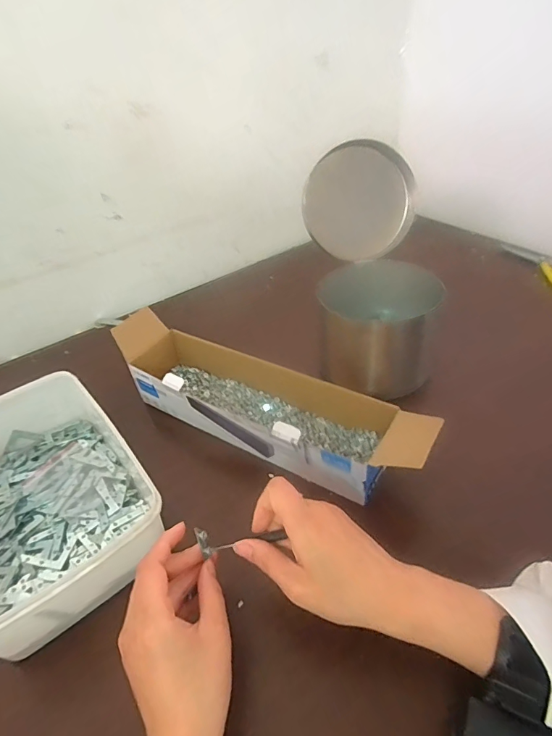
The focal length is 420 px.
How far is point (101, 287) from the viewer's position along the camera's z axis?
0.74 m

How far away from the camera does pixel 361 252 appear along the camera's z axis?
0.61 meters

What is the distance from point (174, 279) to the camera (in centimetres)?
80.8

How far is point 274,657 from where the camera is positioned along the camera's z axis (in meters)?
0.33

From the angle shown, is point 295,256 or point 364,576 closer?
point 364,576

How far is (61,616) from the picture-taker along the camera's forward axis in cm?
34.2

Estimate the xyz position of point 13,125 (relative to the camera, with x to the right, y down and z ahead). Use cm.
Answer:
(-35.8, -33.0, 57.4)

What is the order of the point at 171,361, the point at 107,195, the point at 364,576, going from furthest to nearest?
1. the point at 107,195
2. the point at 171,361
3. the point at 364,576

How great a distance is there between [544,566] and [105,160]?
74.3 centimetres

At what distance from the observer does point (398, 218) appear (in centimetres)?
59.1

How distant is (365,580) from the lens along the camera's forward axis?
29.6cm

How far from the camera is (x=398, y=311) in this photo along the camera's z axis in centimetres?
60.7

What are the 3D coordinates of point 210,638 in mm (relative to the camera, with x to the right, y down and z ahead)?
(-45, 186, 289)

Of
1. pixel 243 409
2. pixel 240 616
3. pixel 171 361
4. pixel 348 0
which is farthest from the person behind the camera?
pixel 348 0

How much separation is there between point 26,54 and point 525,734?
0.83 m

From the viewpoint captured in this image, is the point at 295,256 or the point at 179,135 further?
the point at 295,256

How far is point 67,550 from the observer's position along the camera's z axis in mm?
402

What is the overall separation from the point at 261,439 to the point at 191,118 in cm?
54.6

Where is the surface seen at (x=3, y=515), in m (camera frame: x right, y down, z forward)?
(-0.282, 0.152, 0.435)

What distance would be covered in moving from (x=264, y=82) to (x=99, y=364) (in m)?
0.55

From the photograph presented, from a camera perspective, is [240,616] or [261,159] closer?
[240,616]

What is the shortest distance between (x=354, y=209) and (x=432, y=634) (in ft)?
1.65

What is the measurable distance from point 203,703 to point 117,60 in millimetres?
735
